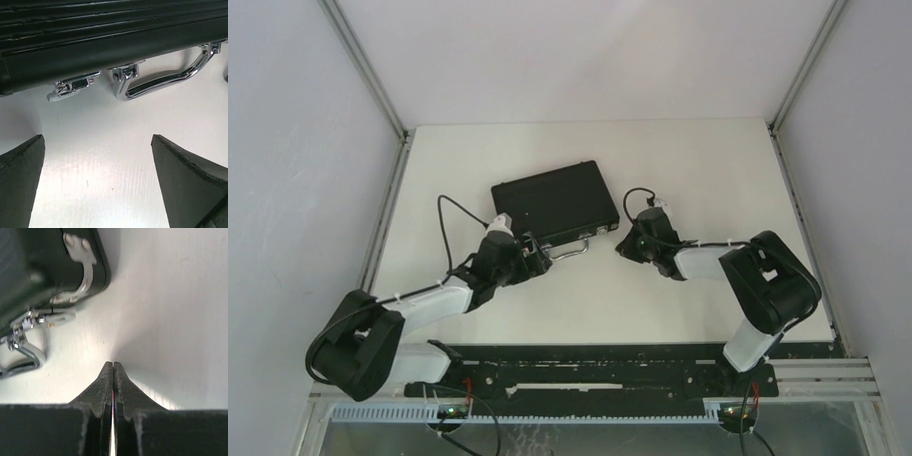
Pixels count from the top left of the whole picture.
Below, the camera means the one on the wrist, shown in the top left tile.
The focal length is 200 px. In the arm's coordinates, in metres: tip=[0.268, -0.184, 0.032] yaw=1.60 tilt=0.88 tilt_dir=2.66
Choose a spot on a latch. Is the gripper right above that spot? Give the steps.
Latch: at (73, 86)
Spot straight below the gripper: (81, 131)
Offset right in the image ~ -0.025 m
Offset up in the image ~ 0.039 m
Image right, in the arm's axes = (cos(yaw), sin(yaw)) = (cos(1.60), sin(1.60)) = (-0.029, 1.000)
Image up, in the arm's axes = (-sin(yaw), cos(yaw)) = (-1.000, -0.029)
Move = offset right * image right + offset up * image up = -0.025 * (-0.029, 1.000) + 0.039 * (-1.000, -0.029) = (-0.038, -0.026) m
Target = tip + move = (0.268, -0.184) + (-0.038, -0.026) = (0.230, -0.210) m
Length of the move = sqrt((-0.038)**2 + (-0.026)**2) = 0.046 m
Lined up (within 0.02 m)? 0.046 >= 0.02, so no
